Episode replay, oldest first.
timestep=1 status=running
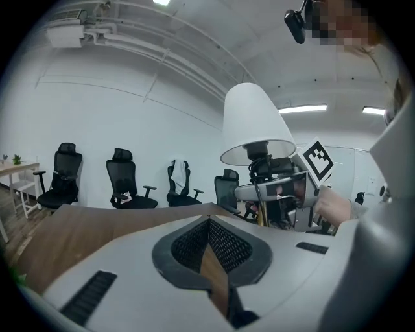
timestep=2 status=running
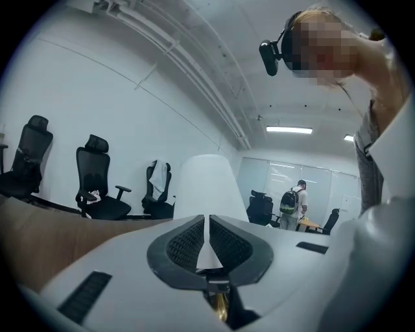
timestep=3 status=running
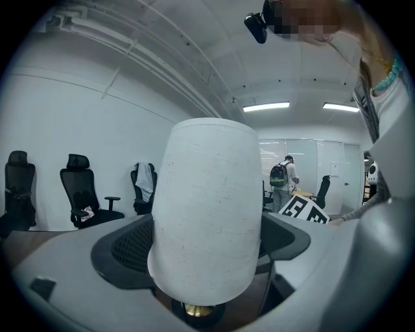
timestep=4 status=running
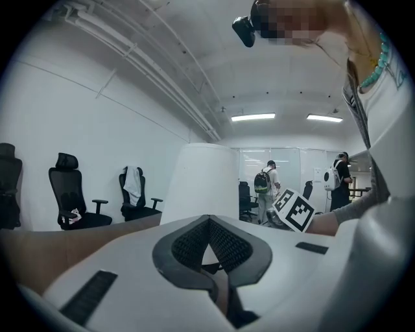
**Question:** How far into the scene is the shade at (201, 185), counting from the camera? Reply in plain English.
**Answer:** The z-distance from the camera to the shade at (201, 185) is 0.13 metres.

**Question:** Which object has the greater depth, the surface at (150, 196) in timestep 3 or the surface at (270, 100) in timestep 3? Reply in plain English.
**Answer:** Given the surface at (150, 196) in timestep 3 and the surface at (270, 100) in timestep 3, the farther one from the lens is the surface at (270, 100) in timestep 3.

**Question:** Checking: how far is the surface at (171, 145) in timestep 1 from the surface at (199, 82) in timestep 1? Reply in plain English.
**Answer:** Between the surface at (171, 145) in timestep 1 and the surface at (199, 82) in timestep 1, the distance is 1.38 metres.

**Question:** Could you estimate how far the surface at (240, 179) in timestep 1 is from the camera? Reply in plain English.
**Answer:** The surface at (240, 179) in timestep 1 appears at a camera distance of 3.18 metres.

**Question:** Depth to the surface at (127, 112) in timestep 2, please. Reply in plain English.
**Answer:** The range from the camera to the surface at (127, 112) in timestep 2 is 1.09 metres.

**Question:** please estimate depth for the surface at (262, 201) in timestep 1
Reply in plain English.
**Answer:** From where the picture was taken, the surface at (262, 201) in timestep 1 is about 0.15 metres away.

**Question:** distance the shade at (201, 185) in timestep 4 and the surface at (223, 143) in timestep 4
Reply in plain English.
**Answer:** Measured point to point, the shade at (201, 185) in timestep 4 and the surface at (223, 143) in timestep 4 are 4.08 metres apart.

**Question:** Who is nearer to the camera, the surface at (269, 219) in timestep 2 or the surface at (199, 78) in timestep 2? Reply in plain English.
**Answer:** When the surface at (269, 219) in timestep 2 and the surface at (199, 78) in timestep 2 are compared by distance to the camera, the closer is the surface at (199, 78) in timestep 2.

